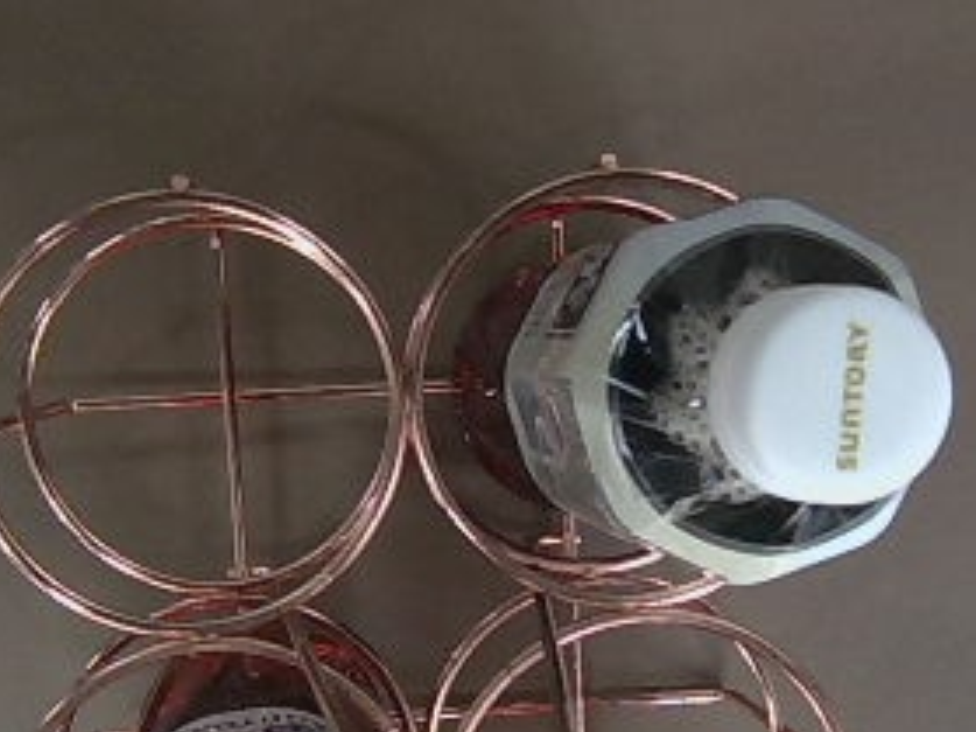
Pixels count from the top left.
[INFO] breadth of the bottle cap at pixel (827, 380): 3.4 cm
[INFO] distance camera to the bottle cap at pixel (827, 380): 22.9 cm
